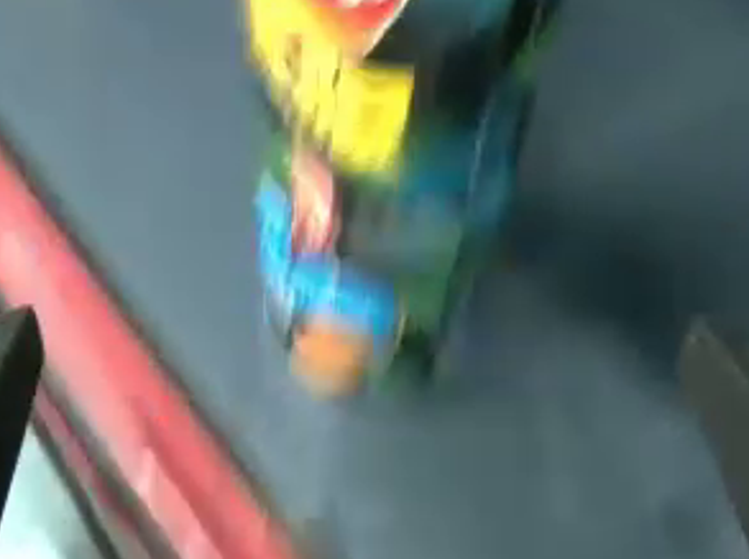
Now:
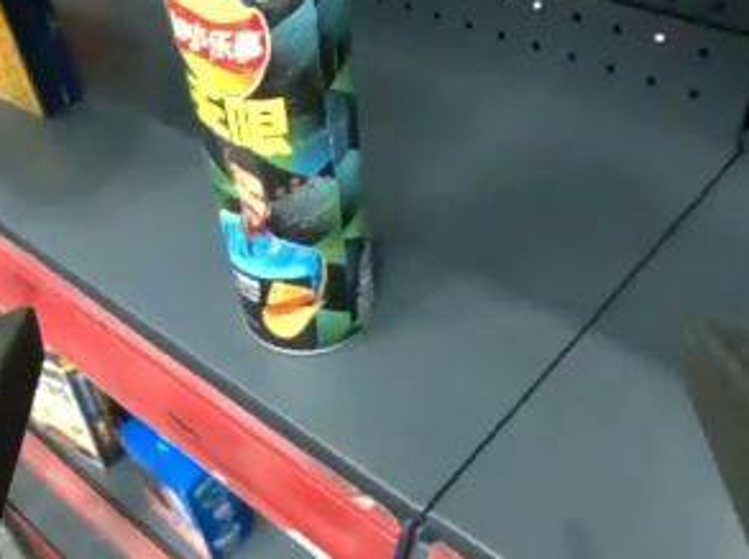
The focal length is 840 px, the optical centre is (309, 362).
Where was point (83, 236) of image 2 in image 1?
[74, 117]
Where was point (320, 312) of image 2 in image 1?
[378, 356]
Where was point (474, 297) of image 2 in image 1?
[596, 364]
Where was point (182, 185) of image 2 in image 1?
[226, 70]
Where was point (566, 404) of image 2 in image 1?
out of view
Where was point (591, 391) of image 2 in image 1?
out of view
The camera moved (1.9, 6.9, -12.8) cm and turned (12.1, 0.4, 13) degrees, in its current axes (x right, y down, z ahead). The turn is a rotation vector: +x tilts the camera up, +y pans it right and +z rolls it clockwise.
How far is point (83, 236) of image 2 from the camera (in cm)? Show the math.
Same point in image 1: (74, 117)
Lens distortion: small
With the camera's turn undone = (74, 117) rotated by (-12.1, -0.4, -13) degrees = (47, 356)
Shift in y = 356 − 236 = 120 px
Pixels from centre = 356 − 362 = -6 px
Depth = (focal length × move down − pixels from centre × move ahead) / shift = (840 × 6.9 − (-6) × (-12.8)) / 120 = (5796 − 76.8) / 120 = 5719.2 / 120 = 47.7 cm
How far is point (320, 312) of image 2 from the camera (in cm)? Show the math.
Same point in image 1: (378, 356)
Lens distortion: small
With the camera's turn undone = (378, 356) rotated by (-12.1, -0.4, -13) degrees = (391, 519)
Shift in y = 519 − 312 = 207 px
Pixels from centre = 519 − 362 = 157 px
Depth = (focal length × move down − pixels from centre × move ahead) / shift = (840 × 6.9 − 157 × (-12.8)) / 207 = (5796 − (-2009.6)) / 207 = 7805.6 / 207 = 37.7 cm
